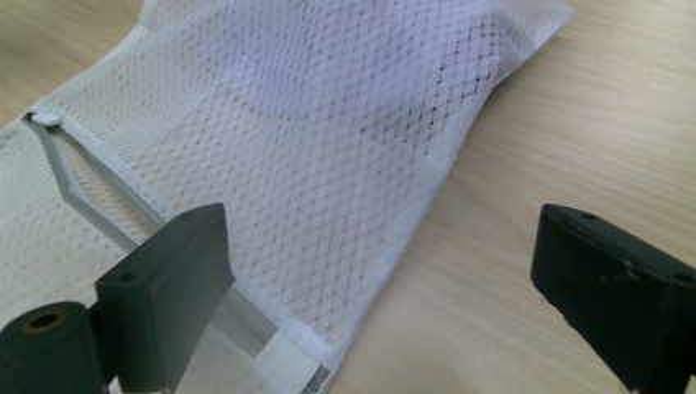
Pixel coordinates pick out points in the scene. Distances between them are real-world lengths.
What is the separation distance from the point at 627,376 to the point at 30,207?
28.2cm

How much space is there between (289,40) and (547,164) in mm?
176

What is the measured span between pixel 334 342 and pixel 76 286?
13.8 centimetres

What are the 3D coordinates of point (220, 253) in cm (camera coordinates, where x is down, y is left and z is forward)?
(1.5, 3.3, 9.2)

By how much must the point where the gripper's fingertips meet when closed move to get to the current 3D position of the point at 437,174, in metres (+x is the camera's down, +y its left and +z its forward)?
(-0.018, -0.038, 0.072)

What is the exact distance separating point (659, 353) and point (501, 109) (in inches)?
7.55

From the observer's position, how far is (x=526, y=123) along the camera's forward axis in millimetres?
221

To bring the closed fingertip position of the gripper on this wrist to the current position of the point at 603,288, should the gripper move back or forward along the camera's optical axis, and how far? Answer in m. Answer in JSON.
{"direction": "back", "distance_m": 0.041}

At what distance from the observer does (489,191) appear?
0.205 meters

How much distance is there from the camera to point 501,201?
0.660ft

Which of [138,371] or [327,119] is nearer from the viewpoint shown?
[138,371]

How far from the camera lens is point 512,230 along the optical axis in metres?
0.192

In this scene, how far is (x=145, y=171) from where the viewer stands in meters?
0.218

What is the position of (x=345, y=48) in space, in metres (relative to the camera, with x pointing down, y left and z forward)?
(-0.086, 0.001, 0.207)

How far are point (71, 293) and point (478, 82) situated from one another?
0.235m

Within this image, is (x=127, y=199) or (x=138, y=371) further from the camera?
(x=127, y=199)

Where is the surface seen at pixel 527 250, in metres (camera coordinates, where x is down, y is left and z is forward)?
(0.028, -0.094, 0.186)

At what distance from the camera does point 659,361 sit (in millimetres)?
62

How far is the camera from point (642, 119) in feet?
0.695

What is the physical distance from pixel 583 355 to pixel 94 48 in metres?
0.404

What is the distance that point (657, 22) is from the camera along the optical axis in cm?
24.4

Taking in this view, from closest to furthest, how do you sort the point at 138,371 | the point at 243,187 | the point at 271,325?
1. the point at 138,371
2. the point at 271,325
3. the point at 243,187

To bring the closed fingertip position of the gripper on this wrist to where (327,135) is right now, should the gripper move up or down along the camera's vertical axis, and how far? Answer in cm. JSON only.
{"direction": "up", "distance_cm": 4.2}

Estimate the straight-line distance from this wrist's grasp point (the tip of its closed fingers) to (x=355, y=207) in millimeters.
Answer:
76

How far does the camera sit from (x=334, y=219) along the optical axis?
187mm

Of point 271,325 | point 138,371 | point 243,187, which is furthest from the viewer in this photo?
point 243,187
